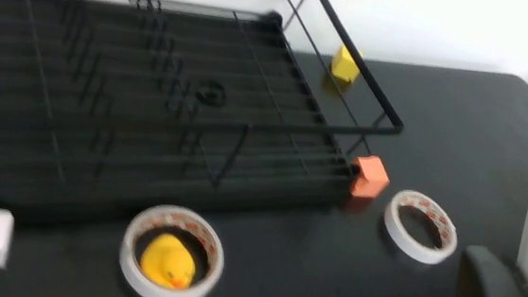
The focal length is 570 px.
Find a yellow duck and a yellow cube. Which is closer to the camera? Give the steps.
Yellow duck: at (167, 262), depth ≈ 52.3 cm
Yellow cube: at (345, 70), depth ≈ 89.4 cm
Compare the depths: 52.3 < 89.4
Answer: yellow duck
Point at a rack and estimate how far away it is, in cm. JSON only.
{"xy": [146, 96], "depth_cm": 66.7}
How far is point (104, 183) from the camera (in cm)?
56.0
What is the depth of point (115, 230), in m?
0.550
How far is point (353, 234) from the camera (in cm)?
68.8
